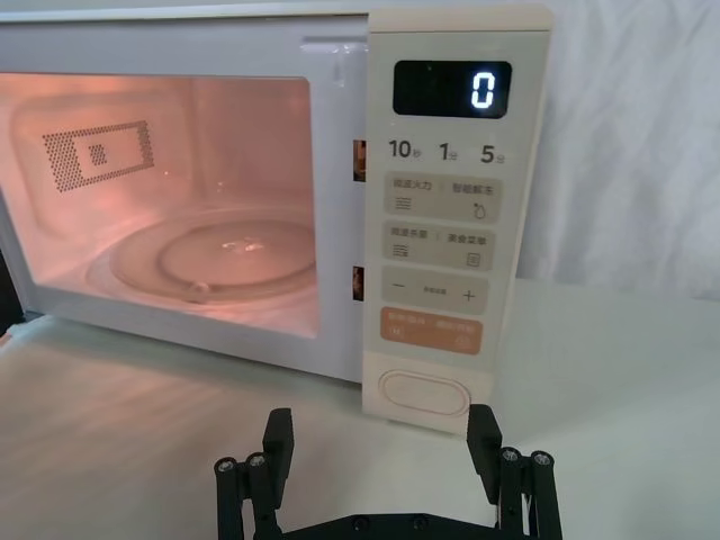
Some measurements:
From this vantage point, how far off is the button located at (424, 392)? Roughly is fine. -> 28 centimetres
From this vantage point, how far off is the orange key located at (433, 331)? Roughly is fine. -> 26 centimetres
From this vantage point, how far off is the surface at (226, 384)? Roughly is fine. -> 34 centimetres
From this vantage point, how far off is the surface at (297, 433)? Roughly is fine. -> 30 centimetres
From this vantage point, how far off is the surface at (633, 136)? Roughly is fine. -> 51 centimetres
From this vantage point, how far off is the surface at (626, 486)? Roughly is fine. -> 27 centimetres
